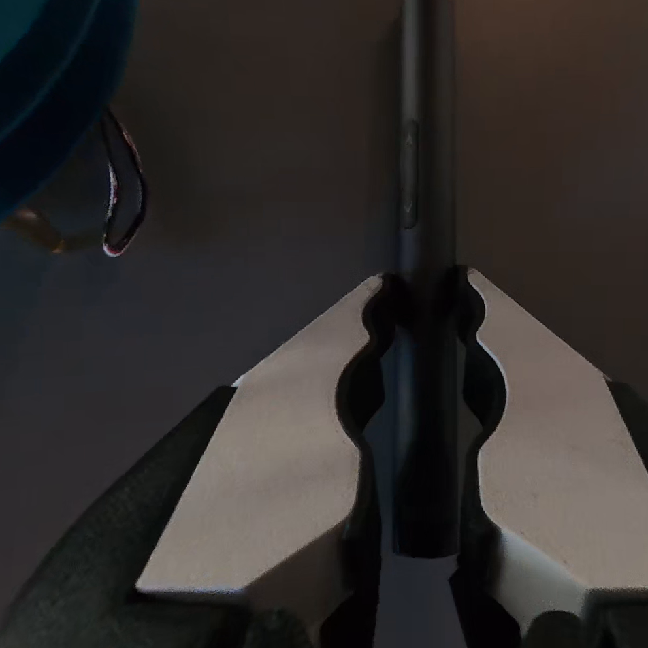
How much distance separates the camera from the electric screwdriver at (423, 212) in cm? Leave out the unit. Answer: 14.2
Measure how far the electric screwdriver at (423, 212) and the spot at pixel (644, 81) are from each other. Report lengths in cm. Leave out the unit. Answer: 10.7
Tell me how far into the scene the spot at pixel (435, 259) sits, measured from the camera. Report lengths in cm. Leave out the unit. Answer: 14.0
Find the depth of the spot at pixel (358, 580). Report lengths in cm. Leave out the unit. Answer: 7.8
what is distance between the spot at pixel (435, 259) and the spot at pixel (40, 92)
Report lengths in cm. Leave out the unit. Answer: 8.9
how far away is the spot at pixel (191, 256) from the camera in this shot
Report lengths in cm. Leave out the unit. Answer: 15.0
